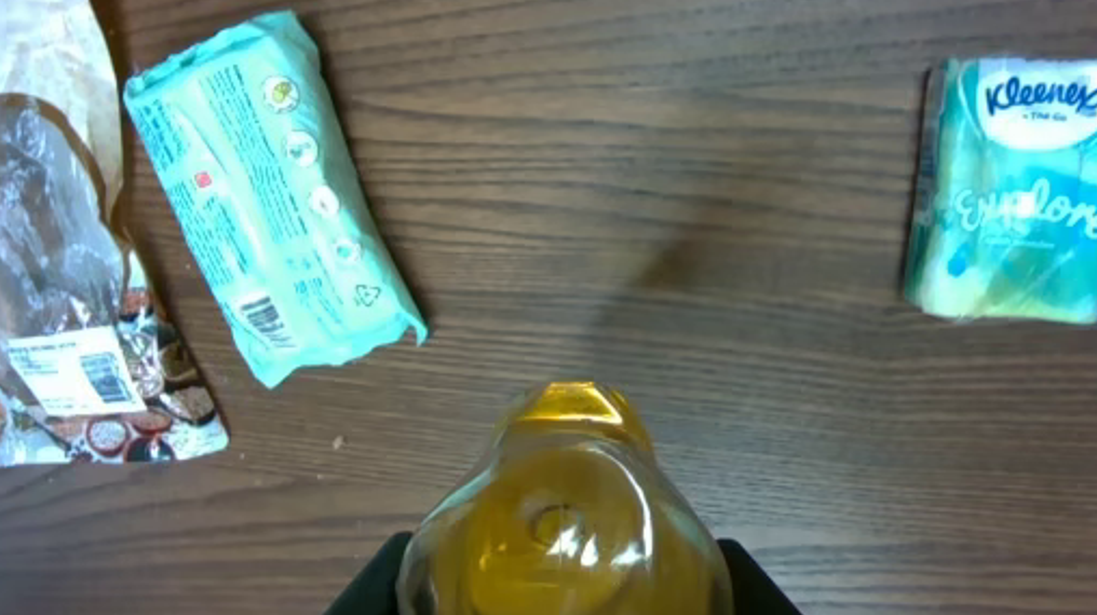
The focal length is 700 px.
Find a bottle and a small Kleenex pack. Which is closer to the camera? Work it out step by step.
Bottle: at (560, 549), depth ~ 7.3 cm
Small Kleenex pack: at (1026, 188), depth ~ 19.8 cm
Compare the depths: 7.3 < 19.8
Closer: bottle
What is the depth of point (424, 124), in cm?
25.8
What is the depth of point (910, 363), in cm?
24.5
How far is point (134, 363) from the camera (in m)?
0.291
